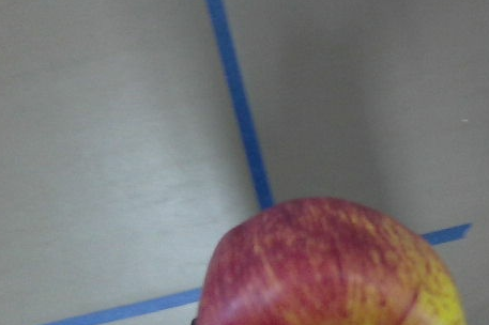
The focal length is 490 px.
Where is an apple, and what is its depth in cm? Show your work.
Position in the image: (330, 308)
Opposite edges: (199, 305), (460, 305)
Size in the image = 460 - 199 = 261 px
True size ≈ 6.4 cm
Distance from the camera = focal length × true size / size in the image = 490 × 6.4 / 261 = 12.0 cm
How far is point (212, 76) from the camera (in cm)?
30.9
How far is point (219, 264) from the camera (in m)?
0.129
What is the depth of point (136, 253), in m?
0.337
